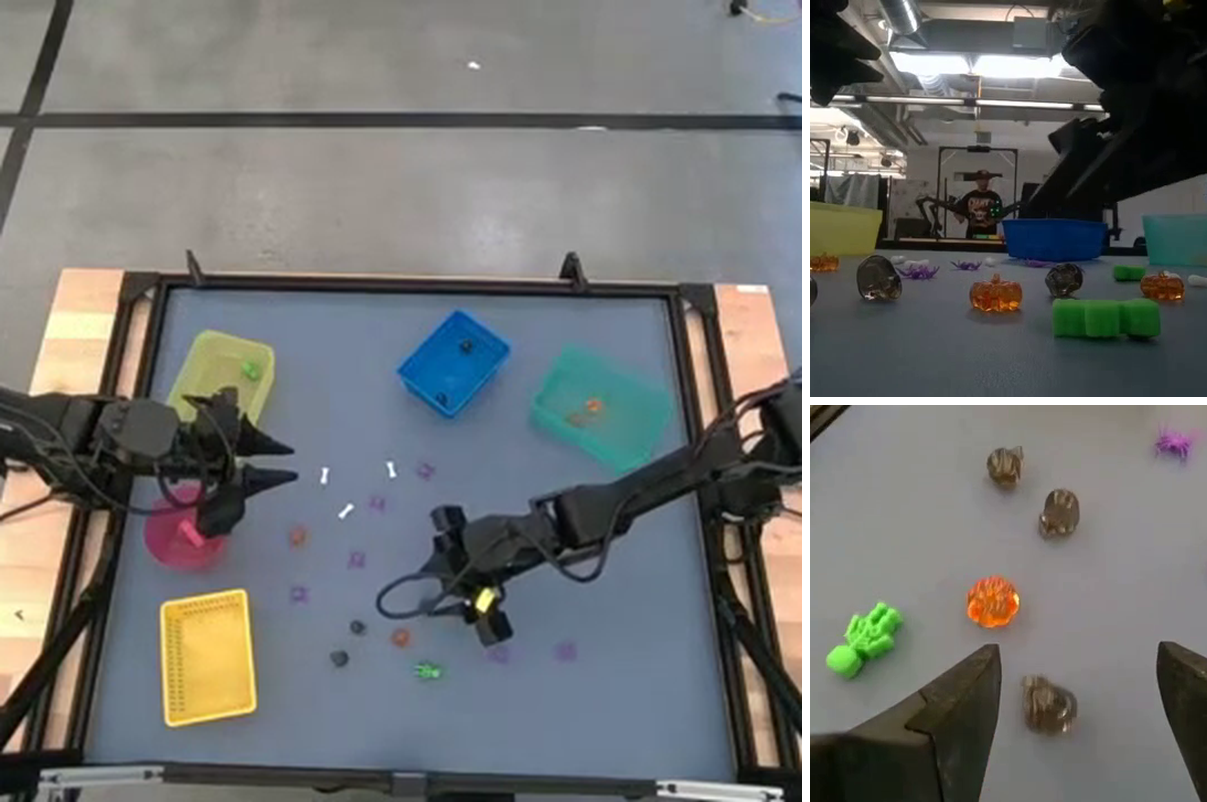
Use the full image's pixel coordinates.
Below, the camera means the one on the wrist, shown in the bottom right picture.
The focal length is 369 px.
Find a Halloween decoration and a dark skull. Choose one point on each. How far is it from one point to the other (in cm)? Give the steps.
Halloween decoration: at (993, 601), depth ≈ 16.5 cm
Dark skull: at (1049, 706), depth ≈ 13.8 cm
Difference across the image ≈ 4.7 cm
Depth difference = 16.5 - 13.8 = 2.7 cm
Straight-line distance = √(difference across the image² + depth difference²) = √(4.7² + 2.7²) = 5.4 cm
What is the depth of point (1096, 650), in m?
0.16
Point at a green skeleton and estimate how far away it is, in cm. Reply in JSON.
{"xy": [863, 640], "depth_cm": 15.3}
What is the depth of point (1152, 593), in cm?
17.6
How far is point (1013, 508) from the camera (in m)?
0.20
